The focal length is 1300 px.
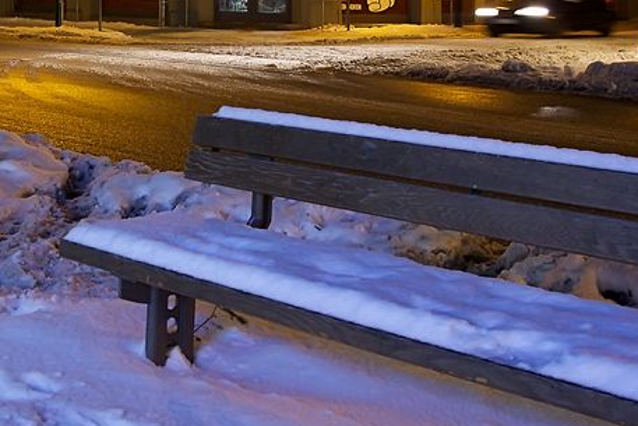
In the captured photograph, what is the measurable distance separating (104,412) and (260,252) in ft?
2.96

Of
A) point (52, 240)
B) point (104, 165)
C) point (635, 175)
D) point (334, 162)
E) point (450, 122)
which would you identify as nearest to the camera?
point (635, 175)

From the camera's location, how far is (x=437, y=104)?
1576cm

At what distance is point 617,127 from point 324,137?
9.07 metres

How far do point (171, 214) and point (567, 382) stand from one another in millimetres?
2361

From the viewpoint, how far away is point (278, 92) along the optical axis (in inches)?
664

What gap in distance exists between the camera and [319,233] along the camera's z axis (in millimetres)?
7020

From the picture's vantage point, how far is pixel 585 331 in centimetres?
418

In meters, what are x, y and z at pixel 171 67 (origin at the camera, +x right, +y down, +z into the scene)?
(-2.34, -2.30, 20.38)

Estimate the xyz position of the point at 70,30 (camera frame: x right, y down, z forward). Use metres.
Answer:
(-6.05, -4.46, 31.09)

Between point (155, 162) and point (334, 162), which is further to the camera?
point (155, 162)

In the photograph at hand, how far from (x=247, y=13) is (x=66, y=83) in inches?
715

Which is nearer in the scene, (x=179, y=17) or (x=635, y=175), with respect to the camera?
(x=635, y=175)

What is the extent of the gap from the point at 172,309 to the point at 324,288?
0.95m

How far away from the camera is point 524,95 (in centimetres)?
1725

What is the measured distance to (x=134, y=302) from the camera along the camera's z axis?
536cm

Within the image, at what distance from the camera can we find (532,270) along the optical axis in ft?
21.3

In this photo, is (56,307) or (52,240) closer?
(56,307)

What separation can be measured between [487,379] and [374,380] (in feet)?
3.68

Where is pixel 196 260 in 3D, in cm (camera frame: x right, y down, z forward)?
(-46, 18, 481)

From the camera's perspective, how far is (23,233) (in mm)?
7417

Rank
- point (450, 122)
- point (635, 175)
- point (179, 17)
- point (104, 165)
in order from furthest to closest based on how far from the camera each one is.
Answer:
point (179, 17) → point (450, 122) → point (104, 165) → point (635, 175)

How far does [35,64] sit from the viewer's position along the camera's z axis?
20.0 m
